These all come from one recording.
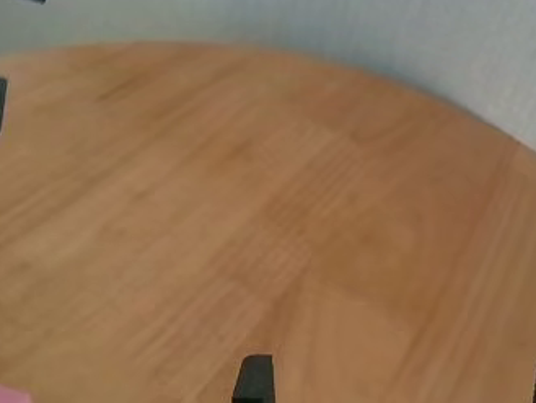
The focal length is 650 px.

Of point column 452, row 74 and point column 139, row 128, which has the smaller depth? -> point column 139, row 128
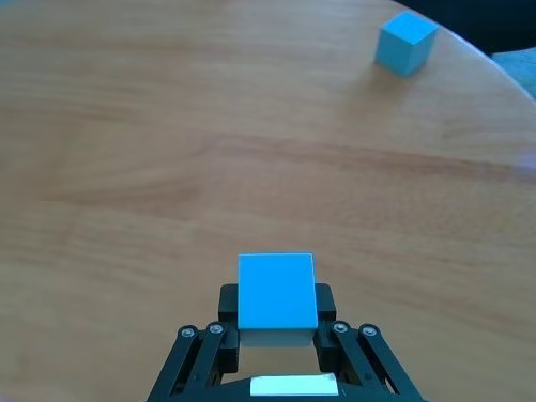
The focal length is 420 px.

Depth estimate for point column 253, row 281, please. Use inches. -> 6.2 inches
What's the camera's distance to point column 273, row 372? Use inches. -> 8.1 inches
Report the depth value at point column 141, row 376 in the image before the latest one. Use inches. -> 12.4 inches
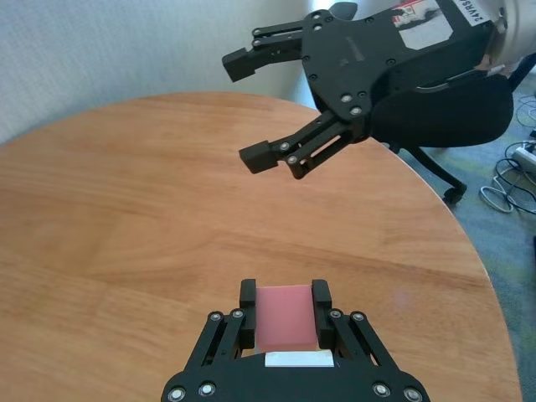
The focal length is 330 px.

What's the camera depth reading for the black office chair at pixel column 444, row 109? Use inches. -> 37.7 inches
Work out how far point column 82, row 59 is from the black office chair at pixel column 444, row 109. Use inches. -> 36.7 inches
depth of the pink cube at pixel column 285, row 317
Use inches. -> 6.4 inches
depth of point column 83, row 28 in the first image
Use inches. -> 38.0 inches
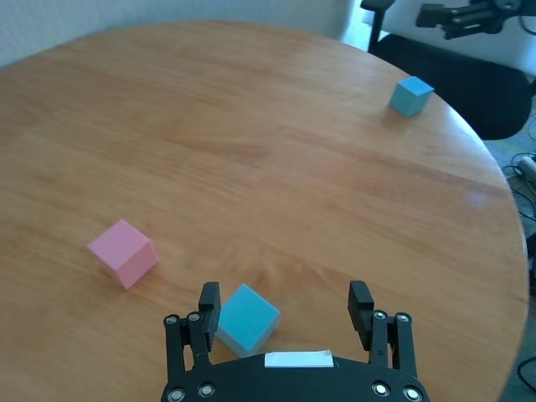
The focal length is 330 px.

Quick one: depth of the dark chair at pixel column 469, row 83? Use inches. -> 42.5 inches
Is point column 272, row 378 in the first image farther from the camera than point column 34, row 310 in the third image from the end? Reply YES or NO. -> NO
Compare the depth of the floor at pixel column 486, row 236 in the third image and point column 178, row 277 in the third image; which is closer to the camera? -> point column 178, row 277 in the third image
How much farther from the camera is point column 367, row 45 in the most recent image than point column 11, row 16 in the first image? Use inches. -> 8.4 inches
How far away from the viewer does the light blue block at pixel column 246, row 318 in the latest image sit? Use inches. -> 7.9 inches
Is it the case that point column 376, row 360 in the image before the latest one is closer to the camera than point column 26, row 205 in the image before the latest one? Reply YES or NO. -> YES
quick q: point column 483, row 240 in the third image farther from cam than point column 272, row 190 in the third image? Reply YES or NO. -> YES
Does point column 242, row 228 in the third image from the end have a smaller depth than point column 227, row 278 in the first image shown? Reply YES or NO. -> YES
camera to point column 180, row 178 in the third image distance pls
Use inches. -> 14.3 inches
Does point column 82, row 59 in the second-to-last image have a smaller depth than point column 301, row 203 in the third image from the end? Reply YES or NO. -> NO
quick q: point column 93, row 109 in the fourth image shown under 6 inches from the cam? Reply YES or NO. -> NO
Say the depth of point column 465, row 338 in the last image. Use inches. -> 9.0 inches
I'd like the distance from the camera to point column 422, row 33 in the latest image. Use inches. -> 47.5 inches
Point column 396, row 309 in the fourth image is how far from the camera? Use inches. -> 9.4 inches
